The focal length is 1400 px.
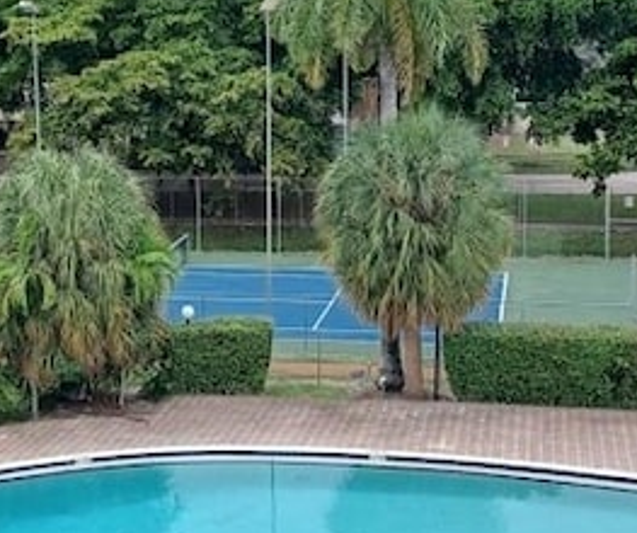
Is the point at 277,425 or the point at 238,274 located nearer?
the point at 277,425

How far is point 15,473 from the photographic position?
19.2 metres

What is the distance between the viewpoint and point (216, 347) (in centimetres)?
2252

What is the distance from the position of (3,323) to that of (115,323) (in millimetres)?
1604

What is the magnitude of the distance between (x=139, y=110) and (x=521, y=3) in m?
10.6

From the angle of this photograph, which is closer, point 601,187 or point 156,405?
point 156,405

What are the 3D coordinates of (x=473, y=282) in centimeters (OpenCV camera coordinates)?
(232, 22, 2117)

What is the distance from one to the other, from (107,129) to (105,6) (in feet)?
15.4

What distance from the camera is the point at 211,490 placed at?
19257 millimetres

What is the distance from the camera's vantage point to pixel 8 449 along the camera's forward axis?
20.0 metres

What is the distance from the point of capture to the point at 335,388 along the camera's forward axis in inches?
921

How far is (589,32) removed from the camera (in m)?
38.0

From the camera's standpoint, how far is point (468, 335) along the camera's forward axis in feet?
72.0

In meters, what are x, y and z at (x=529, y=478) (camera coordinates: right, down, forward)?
(2.81, 2.81, 19.12)

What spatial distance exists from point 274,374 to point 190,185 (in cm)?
1417

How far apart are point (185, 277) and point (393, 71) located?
933 cm

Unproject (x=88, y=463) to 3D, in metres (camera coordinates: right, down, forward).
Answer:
(-3.20, 2.72, 19.60)

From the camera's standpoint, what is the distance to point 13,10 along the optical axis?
130 feet

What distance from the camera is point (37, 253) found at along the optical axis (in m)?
20.0

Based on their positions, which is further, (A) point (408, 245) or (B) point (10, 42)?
(B) point (10, 42)

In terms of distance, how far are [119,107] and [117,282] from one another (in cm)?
1626
